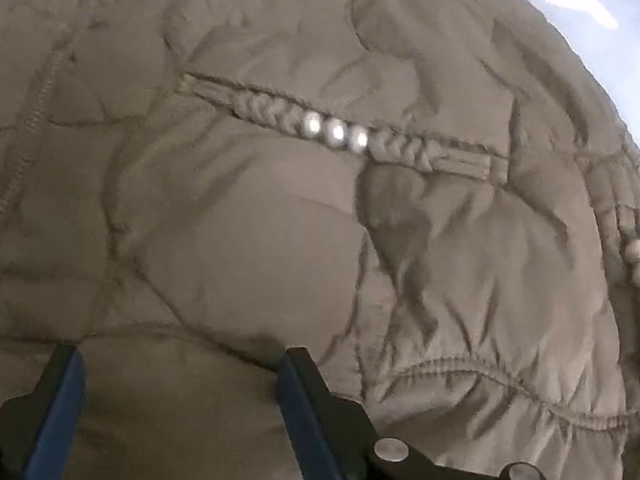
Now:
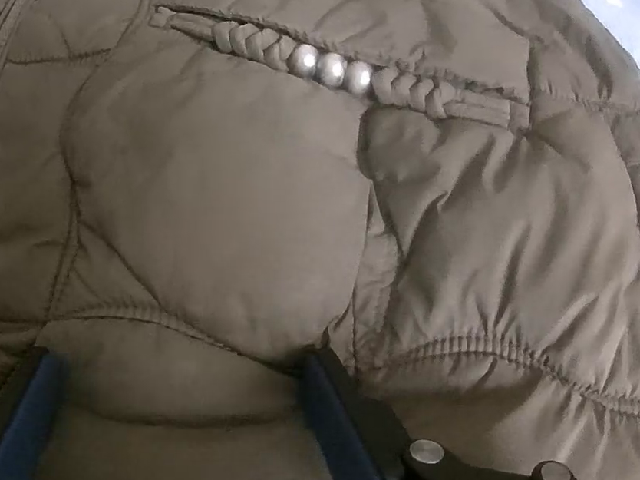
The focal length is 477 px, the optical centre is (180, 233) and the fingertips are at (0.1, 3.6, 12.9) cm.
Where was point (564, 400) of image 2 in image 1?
[536, 415]
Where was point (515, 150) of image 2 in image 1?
[494, 199]
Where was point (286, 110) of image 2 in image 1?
[295, 169]
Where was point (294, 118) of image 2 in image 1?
[301, 175]
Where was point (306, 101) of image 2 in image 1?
[312, 159]
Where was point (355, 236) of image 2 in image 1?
[353, 273]
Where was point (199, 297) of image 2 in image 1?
[217, 321]
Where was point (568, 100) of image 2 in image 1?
[545, 151]
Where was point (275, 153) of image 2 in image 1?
[284, 207]
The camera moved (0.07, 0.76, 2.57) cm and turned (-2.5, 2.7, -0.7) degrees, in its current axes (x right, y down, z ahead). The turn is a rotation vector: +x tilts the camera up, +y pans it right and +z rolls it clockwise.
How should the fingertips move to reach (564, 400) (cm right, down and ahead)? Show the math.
Same point in image 1: (536, 415)
Lens distortion: too large to triangulate
Estimated depth ~ 8.4 cm
Right of the camera ~ 9.5 cm
Down from the camera ~ 4.2 cm
From the fingertips = (right, down, depth) - fingertips = (9.5, 4.2, 8.4) - (0.1, 3.6, 12.9) = (9.4, 0.6, -4.5) cm
Between the fingers? no
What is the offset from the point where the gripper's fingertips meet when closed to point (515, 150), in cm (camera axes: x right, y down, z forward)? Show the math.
Same point in image 1: (494, 199)
Lens distortion: too large to triangulate
Estimated depth ~ 11.2 cm
Right of the camera ~ 9.7 cm
Down from the camera ~ -2.4 cm
From the fingertips = (right, down, depth) - fingertips = (9.7, -2.4, 11.2) - (0.1, 3.6, 12.9) = (9.6, -6.0, -1.7) cm
Between the fingers? no
